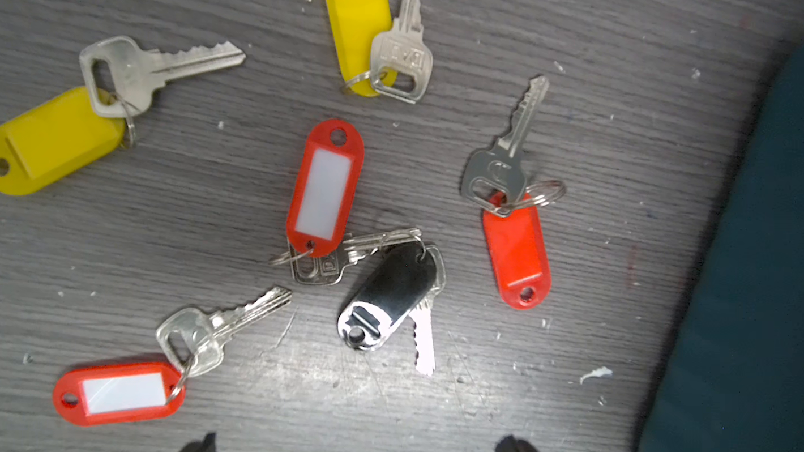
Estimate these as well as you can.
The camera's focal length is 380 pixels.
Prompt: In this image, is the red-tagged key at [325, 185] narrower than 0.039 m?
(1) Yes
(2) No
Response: (1)

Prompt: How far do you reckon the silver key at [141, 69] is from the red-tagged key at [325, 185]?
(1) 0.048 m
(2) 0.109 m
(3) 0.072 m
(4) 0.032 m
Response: (3)

